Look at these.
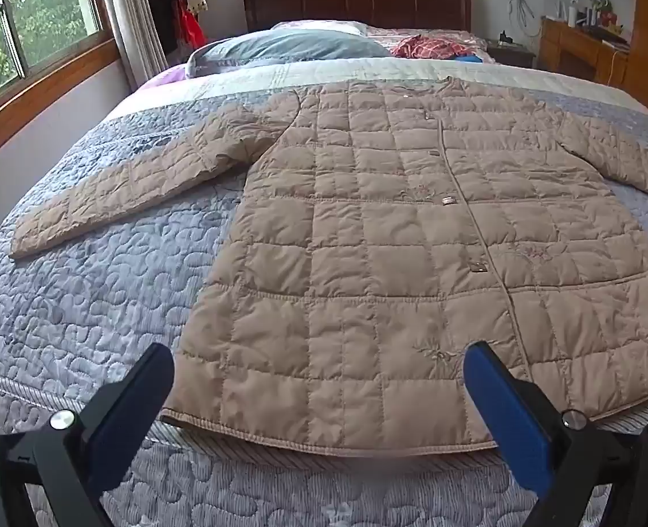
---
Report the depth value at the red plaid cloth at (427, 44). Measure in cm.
146.4 centimeters
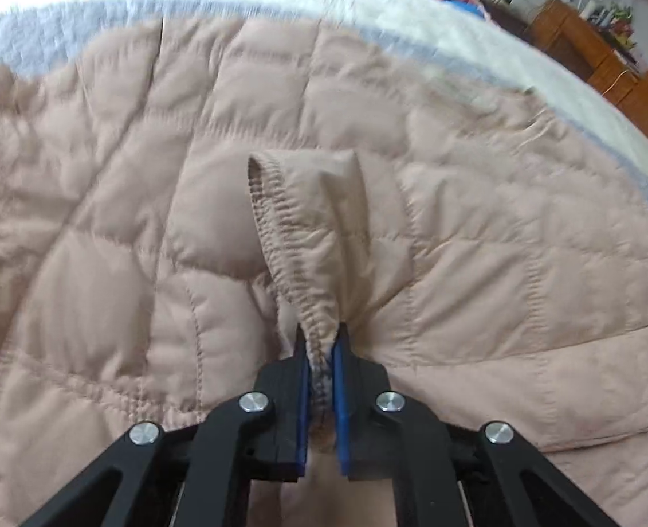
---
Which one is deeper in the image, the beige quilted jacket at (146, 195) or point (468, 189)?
Point (468, 189)
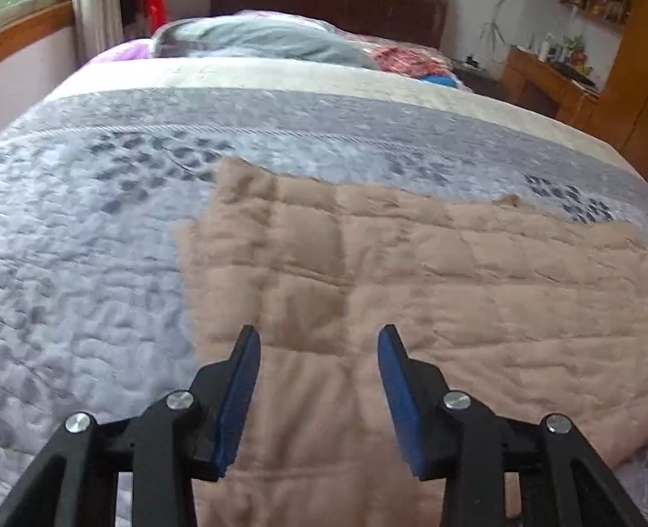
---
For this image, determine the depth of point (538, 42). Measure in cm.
216.1 centimeters
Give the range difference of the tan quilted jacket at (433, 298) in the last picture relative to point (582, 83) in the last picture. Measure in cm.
-154.9 centimeters
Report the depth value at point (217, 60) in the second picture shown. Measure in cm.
18.0 centimeters
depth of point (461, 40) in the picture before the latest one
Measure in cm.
31.5 centimeters
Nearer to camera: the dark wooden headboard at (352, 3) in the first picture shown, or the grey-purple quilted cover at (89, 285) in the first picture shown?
The grey-purple quilted cover
